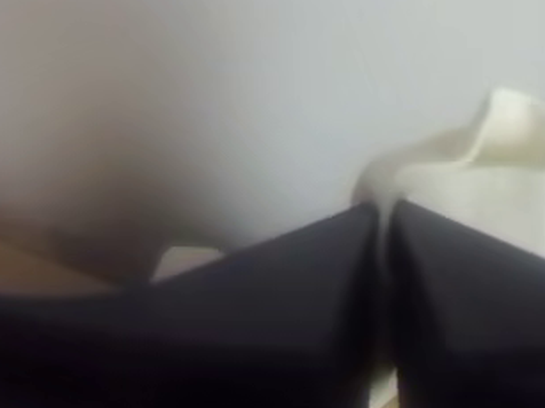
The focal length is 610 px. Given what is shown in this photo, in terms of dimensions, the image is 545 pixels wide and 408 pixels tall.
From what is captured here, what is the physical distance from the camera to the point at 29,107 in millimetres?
812

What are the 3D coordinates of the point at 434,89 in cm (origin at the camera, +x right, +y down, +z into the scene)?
(12.8, -9.0, 46.5)

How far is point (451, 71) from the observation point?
446 millimetres

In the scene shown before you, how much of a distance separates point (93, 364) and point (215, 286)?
2.1 centimetres

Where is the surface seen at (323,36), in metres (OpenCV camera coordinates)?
(0.041, -0.136, 0.484)

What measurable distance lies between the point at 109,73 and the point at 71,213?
1.119 ft

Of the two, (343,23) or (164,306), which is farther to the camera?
(343,23)

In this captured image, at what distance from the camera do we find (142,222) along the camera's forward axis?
821 millimetres

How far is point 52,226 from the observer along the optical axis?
1.005 metres

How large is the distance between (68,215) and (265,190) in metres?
0.436

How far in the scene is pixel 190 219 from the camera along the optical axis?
753 millimetres

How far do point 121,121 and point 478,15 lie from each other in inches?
17.54

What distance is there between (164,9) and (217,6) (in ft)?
0.219

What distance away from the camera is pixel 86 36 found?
25.44 inches

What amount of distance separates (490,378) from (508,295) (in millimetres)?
17

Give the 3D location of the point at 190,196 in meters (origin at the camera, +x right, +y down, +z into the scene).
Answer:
(-0.097, -0.007, 0.723)

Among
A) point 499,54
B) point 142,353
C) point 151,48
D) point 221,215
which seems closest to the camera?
point 142,353

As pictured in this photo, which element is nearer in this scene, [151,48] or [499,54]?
[499,54]

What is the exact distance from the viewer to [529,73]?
41.4cm

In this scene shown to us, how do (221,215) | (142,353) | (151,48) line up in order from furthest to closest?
1. (221,215)
2. (151,48)
3. (142,353)

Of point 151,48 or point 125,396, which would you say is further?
point 151,48

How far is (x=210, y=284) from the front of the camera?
0.063 metres

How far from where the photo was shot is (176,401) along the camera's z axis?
4.4 centimetres
